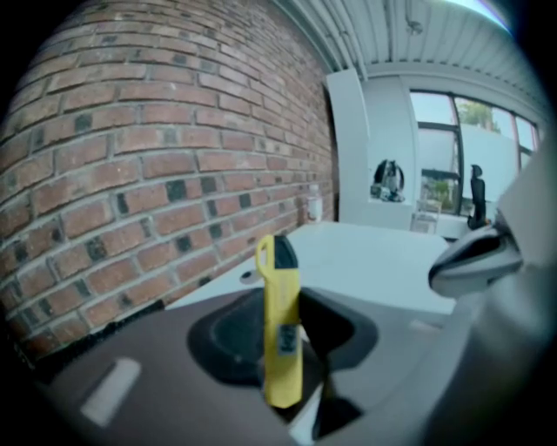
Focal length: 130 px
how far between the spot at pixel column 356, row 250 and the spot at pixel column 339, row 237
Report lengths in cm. about 10.1 cm
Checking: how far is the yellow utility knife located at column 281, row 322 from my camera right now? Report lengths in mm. about 90 mm
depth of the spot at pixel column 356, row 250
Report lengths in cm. about 35.5 cm
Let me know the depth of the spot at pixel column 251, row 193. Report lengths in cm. about 39.3 cm
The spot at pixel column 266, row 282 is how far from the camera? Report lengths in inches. about 3.8 in
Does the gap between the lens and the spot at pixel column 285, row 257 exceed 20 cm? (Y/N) N
